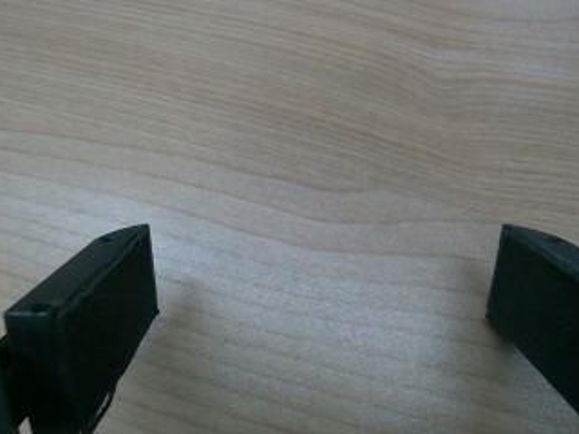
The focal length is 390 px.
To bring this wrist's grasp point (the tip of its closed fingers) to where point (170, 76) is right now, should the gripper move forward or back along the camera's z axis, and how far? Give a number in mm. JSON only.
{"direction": "forward", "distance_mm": 27}

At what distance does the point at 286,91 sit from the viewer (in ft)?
0.441

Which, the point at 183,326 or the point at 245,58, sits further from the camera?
the point at 245,58

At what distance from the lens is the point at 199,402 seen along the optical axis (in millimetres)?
97

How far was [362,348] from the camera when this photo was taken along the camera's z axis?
10.0cm

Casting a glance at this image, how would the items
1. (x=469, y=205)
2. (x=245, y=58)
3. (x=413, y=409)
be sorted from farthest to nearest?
(x=245, y=58) → (x=469, y=205) → (x=413, y=409)

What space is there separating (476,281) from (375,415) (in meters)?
0.044

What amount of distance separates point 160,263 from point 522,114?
121mm

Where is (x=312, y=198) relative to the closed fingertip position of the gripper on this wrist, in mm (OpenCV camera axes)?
(-2, -12, 5)

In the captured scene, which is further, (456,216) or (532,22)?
(532,22)

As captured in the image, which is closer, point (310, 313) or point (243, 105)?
point (310, 313)

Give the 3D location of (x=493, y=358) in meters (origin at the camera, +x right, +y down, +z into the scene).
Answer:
(0.050, 0.035, 0.097)

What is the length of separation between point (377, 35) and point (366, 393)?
0.120m

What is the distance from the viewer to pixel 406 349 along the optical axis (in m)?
0.099

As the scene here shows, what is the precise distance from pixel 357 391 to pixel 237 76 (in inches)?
4.21

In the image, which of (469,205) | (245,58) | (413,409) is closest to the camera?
(413,409)

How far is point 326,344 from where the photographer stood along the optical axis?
0.330ft

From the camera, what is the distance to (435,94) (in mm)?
131

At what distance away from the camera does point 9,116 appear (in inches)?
5.35

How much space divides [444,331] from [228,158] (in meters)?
0.080

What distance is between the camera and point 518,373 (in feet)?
0.314

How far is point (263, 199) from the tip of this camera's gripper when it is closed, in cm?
2.1

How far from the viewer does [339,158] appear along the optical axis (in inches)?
4.82

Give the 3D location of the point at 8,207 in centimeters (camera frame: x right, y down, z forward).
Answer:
(-8.8, -0.3, 12.1)

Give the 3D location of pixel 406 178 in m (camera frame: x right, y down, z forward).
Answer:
(0.035, -0.012, 0.119)

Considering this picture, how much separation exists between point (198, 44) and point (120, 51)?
0.096 ft

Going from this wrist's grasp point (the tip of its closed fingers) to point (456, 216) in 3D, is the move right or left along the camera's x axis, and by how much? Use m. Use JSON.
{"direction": "right", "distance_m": 0.040}
